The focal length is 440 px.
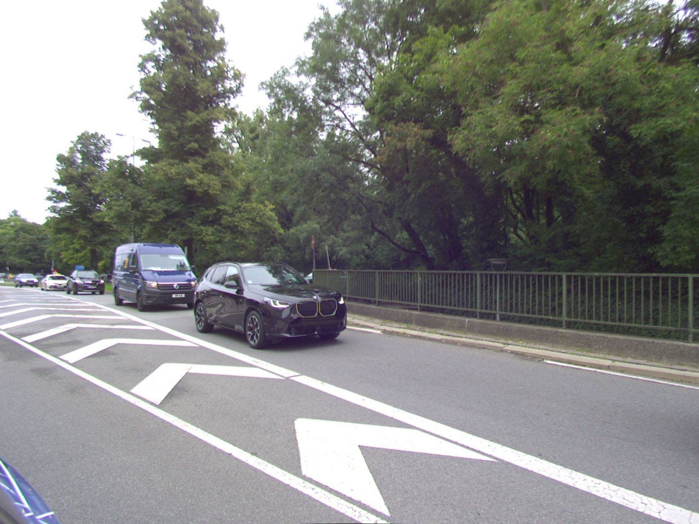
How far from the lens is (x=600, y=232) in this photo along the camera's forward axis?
42.7 ft

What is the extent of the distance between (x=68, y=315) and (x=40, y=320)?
1653 mm

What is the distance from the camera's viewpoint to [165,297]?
1581 cm

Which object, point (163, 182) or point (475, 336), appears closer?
point (475, 336)

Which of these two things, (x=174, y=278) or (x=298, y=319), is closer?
(x=298, y=319)

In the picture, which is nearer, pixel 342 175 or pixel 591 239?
pixel 591 239

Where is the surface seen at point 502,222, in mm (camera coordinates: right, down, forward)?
(5910, -1478, 16759)

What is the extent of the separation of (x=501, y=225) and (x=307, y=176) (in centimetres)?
743

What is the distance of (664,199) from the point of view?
36.5 feet

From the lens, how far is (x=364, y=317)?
41.0 feet

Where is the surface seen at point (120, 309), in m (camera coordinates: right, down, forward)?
(-9.03, 1.83, 17.33)

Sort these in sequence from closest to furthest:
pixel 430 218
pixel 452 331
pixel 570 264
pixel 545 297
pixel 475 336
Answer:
pixel 475 336 < pixel 452 331 < pixel 570 264 < pixel 545 297 < pixel 430 218

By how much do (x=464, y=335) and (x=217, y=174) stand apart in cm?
2992

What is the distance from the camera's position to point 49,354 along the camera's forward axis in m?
7.99

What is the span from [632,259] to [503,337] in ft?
22.1

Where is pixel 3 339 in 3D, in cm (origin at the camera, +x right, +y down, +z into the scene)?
(-784, 172, 999)

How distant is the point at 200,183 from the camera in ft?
93.6

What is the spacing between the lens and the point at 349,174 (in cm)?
1738

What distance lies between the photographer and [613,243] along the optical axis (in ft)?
40.7

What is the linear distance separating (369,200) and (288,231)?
48.7m

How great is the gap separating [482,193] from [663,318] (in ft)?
22.6

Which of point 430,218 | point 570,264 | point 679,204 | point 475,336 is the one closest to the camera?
point 475,336

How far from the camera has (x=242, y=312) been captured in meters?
8.70
